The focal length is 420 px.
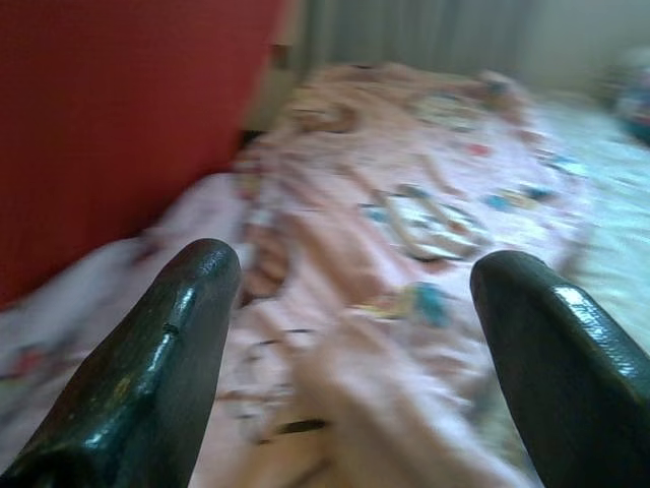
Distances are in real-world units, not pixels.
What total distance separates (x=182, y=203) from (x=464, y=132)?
0.685 metres

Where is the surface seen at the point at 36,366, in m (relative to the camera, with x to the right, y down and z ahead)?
(-0.257, 0.106, 0.363)

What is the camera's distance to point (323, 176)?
739 millimetres

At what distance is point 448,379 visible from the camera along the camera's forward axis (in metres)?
0.378

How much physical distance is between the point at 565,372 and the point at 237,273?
7.4 centimetres

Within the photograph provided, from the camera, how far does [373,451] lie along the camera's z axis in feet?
0.980

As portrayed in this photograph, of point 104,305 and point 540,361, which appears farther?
point 104,305

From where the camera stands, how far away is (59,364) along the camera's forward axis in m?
0.370

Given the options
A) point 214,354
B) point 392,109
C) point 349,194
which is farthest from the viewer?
point 392,109

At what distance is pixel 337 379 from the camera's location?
12.35 inches

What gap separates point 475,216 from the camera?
0.690 meters

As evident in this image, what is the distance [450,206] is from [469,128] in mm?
361

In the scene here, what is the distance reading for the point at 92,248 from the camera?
48.0cm

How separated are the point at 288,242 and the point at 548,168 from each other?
583 millimetres

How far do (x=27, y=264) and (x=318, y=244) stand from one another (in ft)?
1.062

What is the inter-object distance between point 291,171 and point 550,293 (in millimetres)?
701

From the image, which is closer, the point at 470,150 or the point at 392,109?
the point at 470,150

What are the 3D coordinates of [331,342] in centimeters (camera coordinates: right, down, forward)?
(0.3, 7.9, 34.0)

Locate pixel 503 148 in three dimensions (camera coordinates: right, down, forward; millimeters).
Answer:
(385, -212, 899)

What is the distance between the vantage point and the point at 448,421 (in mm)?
298

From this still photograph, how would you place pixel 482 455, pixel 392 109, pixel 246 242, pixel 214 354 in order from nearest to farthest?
pixel 214 354 < pixel 482 455 < pixel 246 242 < pixel 392 109

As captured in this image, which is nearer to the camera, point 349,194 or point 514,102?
point 349,194

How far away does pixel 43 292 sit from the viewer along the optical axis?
1.356 ft
